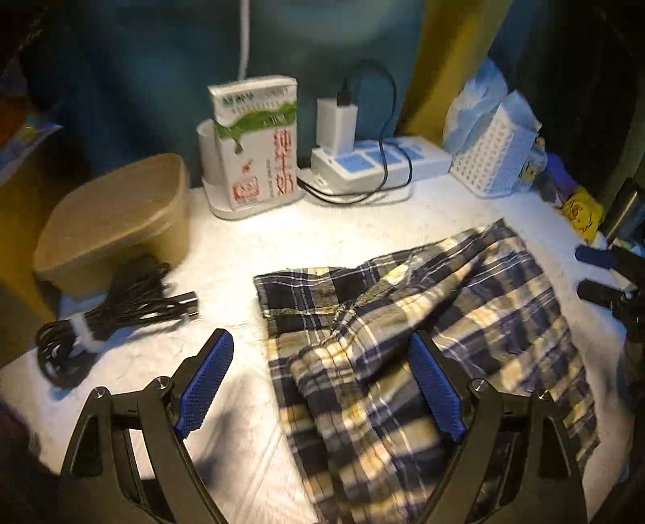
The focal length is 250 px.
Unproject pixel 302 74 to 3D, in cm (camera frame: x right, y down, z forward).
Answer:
(-1.7, -18.4, 18.3)

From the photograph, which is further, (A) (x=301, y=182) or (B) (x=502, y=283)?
(A) (x=301, y=182)

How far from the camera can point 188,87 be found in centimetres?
15.8

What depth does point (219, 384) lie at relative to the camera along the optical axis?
9.1cm

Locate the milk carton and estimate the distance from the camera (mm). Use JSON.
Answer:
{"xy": [258, 148], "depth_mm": 179}

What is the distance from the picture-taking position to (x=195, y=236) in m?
0.20

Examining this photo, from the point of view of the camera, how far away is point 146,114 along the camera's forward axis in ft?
0.53

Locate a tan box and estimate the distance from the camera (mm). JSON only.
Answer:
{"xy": [117, 222], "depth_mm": 192}

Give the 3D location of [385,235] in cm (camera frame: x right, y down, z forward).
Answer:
(5.9, -2.9, 21.8)

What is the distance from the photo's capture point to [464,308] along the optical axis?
0.12m

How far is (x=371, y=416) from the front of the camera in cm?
9.3

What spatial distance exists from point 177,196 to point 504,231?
10.61 inches

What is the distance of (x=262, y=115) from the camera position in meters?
0.16

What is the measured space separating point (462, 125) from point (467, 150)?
0.04 metres

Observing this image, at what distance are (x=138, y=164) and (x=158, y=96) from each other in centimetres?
7.0

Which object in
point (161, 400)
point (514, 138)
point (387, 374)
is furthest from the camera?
point (514, 138)

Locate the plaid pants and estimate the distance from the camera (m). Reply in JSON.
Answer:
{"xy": [423, 322], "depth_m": 0.113}

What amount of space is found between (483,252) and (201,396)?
0.19 metres

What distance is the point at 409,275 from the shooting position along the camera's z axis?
12.7cm

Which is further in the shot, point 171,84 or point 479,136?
point 479,136
